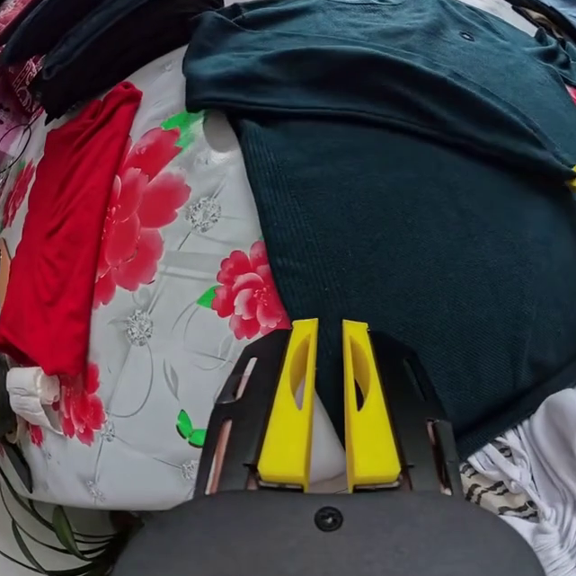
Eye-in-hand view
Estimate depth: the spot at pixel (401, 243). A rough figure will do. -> 19 cm
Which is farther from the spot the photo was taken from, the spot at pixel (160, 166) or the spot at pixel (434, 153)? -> the spot at pixel (160, 166)
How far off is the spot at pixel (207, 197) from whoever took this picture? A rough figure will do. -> 23 cm
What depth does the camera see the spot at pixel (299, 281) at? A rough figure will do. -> 20 cm
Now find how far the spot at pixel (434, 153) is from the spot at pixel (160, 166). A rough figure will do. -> 28 cm
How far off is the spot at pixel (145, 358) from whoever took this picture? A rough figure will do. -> 22 cm
